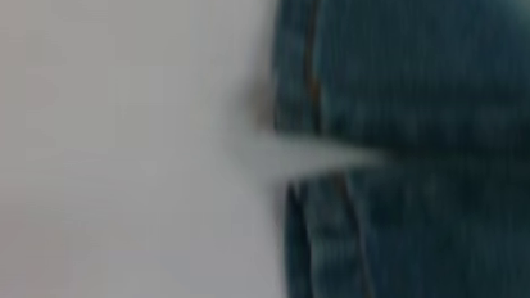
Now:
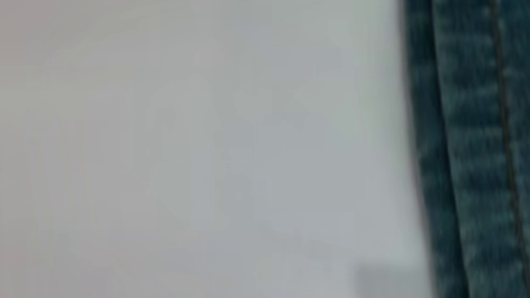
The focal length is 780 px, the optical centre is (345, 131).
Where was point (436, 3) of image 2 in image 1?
[314, 272]
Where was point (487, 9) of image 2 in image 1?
[357, 276]
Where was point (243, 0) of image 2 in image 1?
[138, 280]
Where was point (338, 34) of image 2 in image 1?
out of view
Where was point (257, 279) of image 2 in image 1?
out of view
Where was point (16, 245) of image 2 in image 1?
out of view
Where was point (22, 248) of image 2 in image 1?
out of view
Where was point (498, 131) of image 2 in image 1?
out of view
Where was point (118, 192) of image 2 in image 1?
out of view
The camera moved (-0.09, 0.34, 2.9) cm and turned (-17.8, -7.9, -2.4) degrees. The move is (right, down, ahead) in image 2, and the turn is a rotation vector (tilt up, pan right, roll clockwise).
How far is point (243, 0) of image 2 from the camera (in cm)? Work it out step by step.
Same point in image 1: (138, 280)
Lens distortion: small
Without the rotation = (138, 280) rotated by (17.8, 7.9, 2.4) degrees = (251, 28)
Disparity in y = 28 - 0 = 28 px
Pixels from centre = 28 - 131 = -103 px
Depth = (focal length * move down - pixels from centre * move ahead) / disparity = (780 * 0.34 - (-103) * 2.9) / 28 = (265.2 - (-298.7)) / 28 = 563.9 / 28 = 20.1 cm
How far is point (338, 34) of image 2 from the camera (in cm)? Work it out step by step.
Same point in image 1: out of view, so can't triangulate
Depth by eye ~ 20.8 cm
